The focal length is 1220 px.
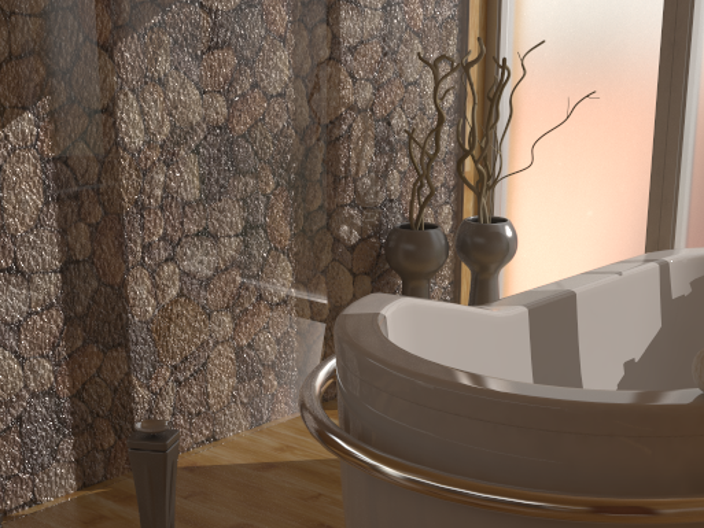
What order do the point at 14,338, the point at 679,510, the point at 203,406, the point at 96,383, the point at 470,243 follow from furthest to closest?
1. the point at 470,243
2. the point at 203,406
3. the point at 96,383
4. the point at 14,338
5. the point at 679,510

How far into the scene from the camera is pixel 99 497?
121 inches

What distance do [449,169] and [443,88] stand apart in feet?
0.88

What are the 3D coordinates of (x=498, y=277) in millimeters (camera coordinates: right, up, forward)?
(518, -50, 4301)

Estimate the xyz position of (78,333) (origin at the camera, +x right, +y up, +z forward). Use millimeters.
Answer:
(-678, -174, 3020)

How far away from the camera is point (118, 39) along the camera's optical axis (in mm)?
2992

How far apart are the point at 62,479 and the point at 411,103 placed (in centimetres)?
162

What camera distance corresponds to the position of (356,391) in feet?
6.52

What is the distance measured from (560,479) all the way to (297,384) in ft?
6.48

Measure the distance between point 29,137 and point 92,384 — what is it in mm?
645

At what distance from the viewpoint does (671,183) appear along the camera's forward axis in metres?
3.76

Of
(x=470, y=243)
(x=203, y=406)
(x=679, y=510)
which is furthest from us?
(x=470, y=243)

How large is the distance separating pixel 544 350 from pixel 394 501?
0.88m

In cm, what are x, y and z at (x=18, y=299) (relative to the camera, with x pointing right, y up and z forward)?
(-79, -8, 287)

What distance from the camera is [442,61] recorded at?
3968 millimetres

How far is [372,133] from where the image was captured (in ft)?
12.3

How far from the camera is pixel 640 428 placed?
1706 millimetres

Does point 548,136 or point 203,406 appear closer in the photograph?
point 203,406

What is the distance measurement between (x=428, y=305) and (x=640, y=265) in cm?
88

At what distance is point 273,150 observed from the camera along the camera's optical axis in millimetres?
3446

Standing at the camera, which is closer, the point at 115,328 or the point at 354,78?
the point at 115,328

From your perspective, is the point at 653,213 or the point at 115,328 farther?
the point at 653,213

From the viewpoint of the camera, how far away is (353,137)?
369 centimetres
